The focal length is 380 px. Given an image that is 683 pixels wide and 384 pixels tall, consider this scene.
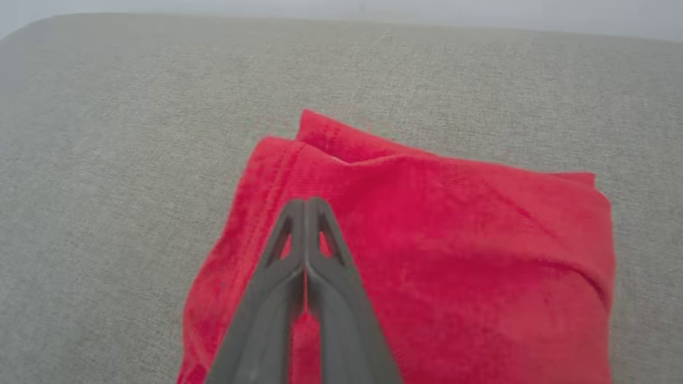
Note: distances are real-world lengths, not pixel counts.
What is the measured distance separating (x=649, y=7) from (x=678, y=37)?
1.99 inches

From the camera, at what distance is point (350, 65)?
0.973ft

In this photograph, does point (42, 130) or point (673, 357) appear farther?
point (42, 130)

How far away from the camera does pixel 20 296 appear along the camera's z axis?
0.21 metres

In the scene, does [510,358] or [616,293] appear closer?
[510,358]

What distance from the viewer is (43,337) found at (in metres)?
0.19

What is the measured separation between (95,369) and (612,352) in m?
0.24

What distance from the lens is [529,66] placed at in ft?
0.90

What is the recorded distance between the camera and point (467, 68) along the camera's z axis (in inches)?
11.03

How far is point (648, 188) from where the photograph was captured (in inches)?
7.86

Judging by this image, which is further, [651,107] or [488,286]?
[651,107]

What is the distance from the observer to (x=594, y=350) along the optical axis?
0.13 meters

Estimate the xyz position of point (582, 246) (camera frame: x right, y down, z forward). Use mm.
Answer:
(88, 20, 140)

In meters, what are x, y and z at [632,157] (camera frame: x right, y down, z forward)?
(0.161, -0.019, 0.213)

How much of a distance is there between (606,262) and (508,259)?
37 millimetres

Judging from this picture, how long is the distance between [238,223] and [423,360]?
0.09 metres

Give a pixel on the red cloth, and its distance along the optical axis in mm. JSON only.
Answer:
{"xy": [480, 263], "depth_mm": 140}

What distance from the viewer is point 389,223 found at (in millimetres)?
153
